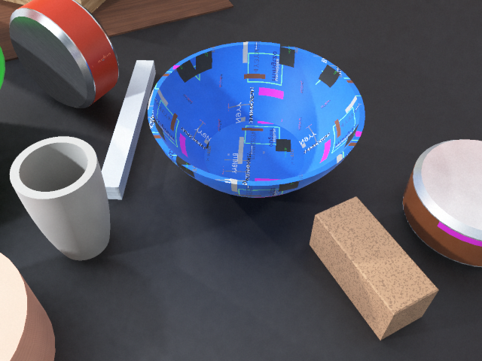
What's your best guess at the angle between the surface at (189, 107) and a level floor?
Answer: About 56°.
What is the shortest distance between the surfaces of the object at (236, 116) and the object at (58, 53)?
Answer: About 5.2 cm.
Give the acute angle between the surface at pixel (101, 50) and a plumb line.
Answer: About 21°.
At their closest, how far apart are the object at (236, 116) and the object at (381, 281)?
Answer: About 1.8 cm.
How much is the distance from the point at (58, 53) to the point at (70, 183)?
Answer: About 11.1 cm.
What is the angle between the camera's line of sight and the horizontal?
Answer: About 49°.
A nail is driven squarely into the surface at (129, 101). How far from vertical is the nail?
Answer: About 0°.
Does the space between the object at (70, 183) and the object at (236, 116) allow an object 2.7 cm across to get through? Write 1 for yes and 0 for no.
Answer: 1
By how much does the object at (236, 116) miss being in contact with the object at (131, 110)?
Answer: About 3.6 cm.
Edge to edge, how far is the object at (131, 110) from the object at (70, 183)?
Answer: About 1.6 cm.
